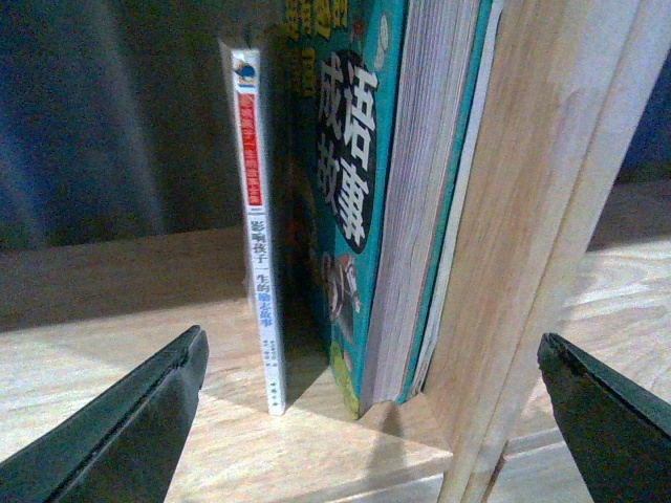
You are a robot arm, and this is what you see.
Going straight from the divider at column 524, row 263 to the surface at column 375, row 106 covers nine centimetres.
Of the surface at column 444, row 330 and the divider at column 524, row 263, the more distant from the viewpoint is the surface at column 444, row 330.
The surface at column 444, row 330 and the surface at column 181, row 396 sit about seventeen centimetres from each other.
The additional distance from the camera to the surface at column 257, row 414, beyond the surface at column 375, row 106, is ten centimetres.
Between the surface at column 22, row 416 and the surface at column 181, row 396, the object deeper in the scene is the surface at column 22, row 416.
From the viewpoint of this photo, the surface at column 449, row 263 is twenty-one centimetres away.
Measured from the camera, the surface at column 340, row 254 is twenty-four centimetres away.
